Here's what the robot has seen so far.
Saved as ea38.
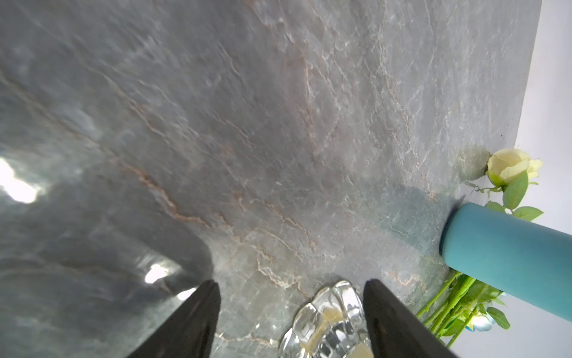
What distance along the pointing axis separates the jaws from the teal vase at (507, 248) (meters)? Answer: 0.122 m.
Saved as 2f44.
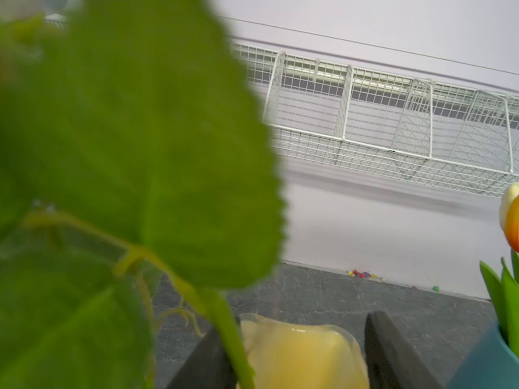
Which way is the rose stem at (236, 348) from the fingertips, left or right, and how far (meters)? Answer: Left by 0.019 m.
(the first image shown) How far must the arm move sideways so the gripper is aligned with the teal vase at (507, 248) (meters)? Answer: Right by 0.272 m.
